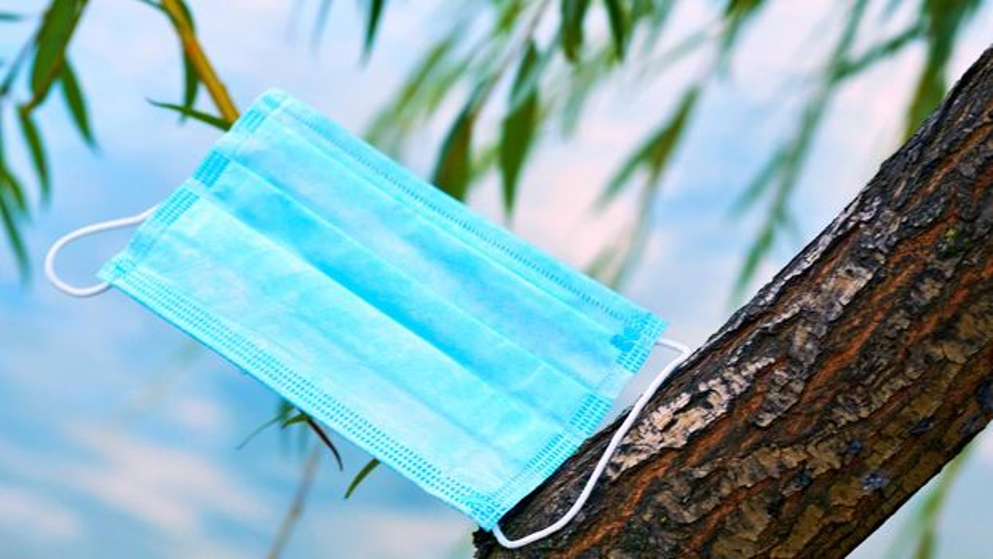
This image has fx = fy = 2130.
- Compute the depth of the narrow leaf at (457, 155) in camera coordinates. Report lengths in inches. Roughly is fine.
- The camera is separated from the narrow leaf at (457, 155) by 41 in.
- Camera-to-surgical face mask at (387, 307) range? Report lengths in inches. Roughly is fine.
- In this image, the depth of the surgical face mask at (387, 307) is roughly 27 in.
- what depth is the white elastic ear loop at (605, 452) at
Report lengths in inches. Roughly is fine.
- The z-distance from the camera to the white elastic ear loop at (605, 452) is 25 in.
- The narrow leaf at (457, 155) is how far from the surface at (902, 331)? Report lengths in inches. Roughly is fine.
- The distance from the surface at (902, 331) to the narrow leaf at (457, 155) is 18 in.
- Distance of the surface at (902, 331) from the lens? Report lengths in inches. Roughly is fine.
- In camera coordinates, the surface at (902, 331) has a depth of 24 in.
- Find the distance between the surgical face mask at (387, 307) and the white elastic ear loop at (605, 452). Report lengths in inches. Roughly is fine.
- The estimated distance from the white elastic ear loop at (605, 452) to the surgical face mask at (387, 307) is 4 in.
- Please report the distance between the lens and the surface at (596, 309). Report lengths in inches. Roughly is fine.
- The distance from the camera to the surface at (596, 309) comes out to 27 in.
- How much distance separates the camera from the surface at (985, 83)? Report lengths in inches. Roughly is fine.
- The surface at (985, 83) has a depth from the camera of 25 in.
